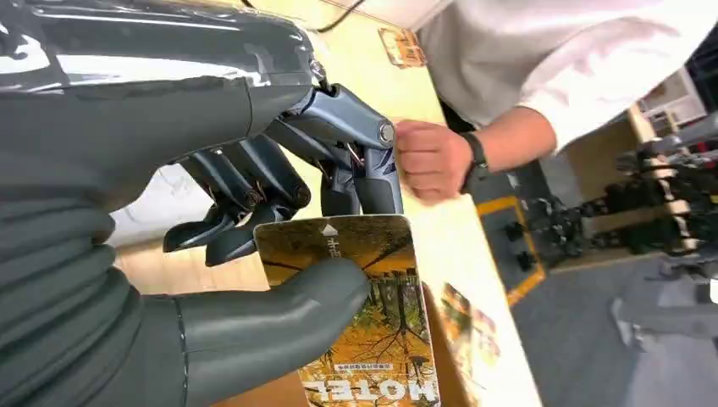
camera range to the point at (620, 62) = 505 mm
